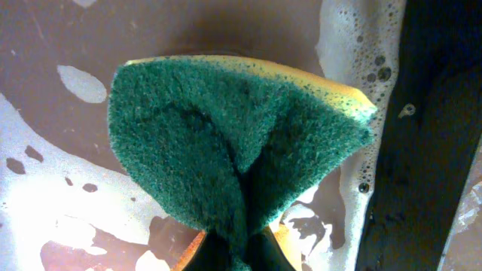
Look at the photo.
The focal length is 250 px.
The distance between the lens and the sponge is 74 mm.
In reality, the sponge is 57 mm wide.
